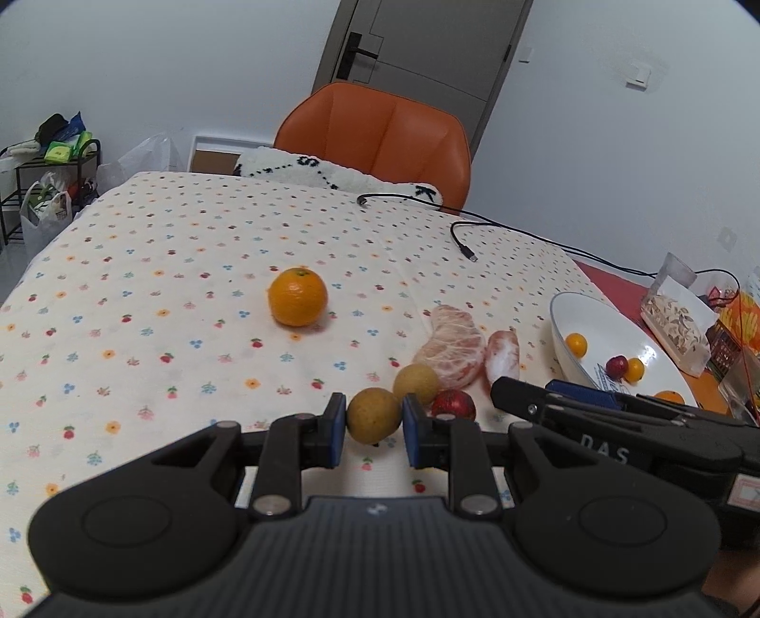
<question>With only the camera's flash as light, would the orange seen at (298, 296) receive more flash light than the tissue pack seen at (675, 323)?
A. yes
B. no</question>
<answer>A</answer>
<question>If a portrait-mode effect kept the foreground crisp and blurred the background, which of the orange seen at (298, 296) or the small tan round fruit seen at (373, 414) would end up sharper?
A. the small tan round fruit
B. the orange</question>
<answer>A</answer>
<question>Switching sharp focus from the small tan round fruit seen at (373, 414) to the tissue pack seen at (675, 323), should the focus distance move farther or nearer?
A. nearer
B. farther</question>
<answer>B</answer>
<question>Trimming the image upward from its lower edge, which of the small tan round fruit seen at (373, 414) or the orange seen at (298, 296) is the first to be trimmed off?
A. the orange
B. the small tan round fruit</question>
<answer>B</answer>
<question>Sweeping a ruler's edge bottom-to-top across the picture, which object does it meet first, the orange seen at (298, 296) or the small red fruit seen at (454, 404)?
A. the small red fruit
B. the orange</question>
<answer>A</answer>
<question>If the picture were rotated 270 degrees clockwise, would the small red fruit seen at (454, 404) appear below or above the tissue pack seen at (675, 323)?
A. below
B. above</question>
<answer>A</answer>
